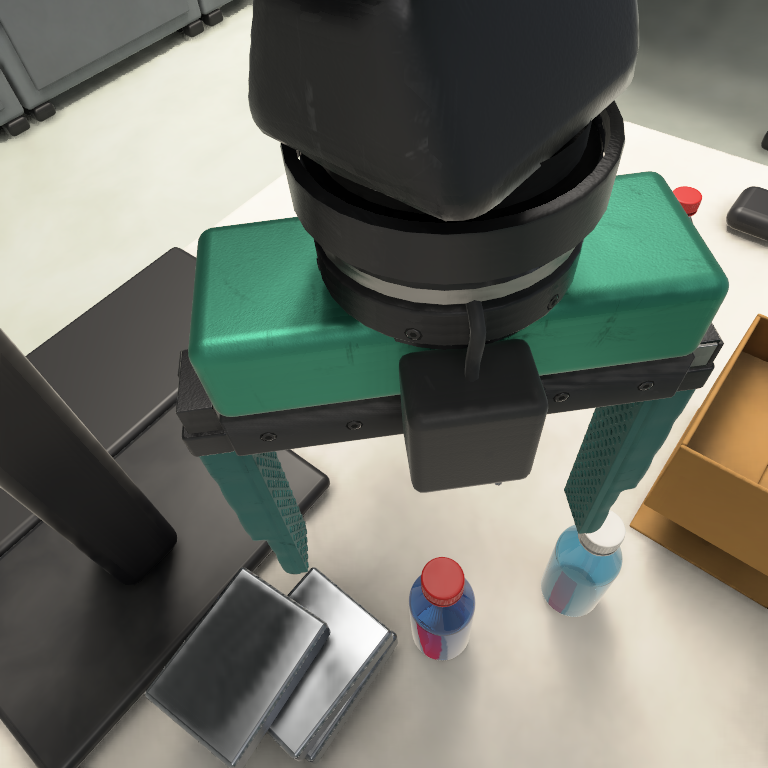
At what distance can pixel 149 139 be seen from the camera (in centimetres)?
214.8

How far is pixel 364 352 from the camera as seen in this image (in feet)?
0.476

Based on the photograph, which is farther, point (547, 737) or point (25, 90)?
point (25, 90)

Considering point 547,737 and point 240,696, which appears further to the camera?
point 547,737

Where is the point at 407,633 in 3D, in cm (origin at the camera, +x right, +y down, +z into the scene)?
(1.6, 17.2, 42.4)

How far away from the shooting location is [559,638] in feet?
1.364

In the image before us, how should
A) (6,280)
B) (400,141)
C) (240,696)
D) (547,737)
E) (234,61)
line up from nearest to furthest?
(400,141)
(240,696)
(547,737)
(6,280)
(234,61)

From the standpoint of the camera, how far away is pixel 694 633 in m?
0.412

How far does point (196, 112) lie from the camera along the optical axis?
2232 mm

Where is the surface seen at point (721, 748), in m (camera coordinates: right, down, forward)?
(0.205, 0.221, 0.373)

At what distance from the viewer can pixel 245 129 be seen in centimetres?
214.6

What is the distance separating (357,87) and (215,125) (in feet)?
7.654

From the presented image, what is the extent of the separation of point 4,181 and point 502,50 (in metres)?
2.428

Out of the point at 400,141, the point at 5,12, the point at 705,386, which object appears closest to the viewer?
the point at 400,141

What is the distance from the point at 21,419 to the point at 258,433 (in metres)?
0.188

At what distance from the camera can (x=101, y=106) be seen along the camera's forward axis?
2300mm

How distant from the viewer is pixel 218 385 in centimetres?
14.9

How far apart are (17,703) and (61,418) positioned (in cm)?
22.0

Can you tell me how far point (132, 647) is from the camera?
41.6 centimetres

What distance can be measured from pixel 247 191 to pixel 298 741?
5.970ft

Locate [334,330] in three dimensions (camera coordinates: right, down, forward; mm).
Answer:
(-11, -12, 142)

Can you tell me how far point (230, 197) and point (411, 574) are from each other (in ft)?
5.641
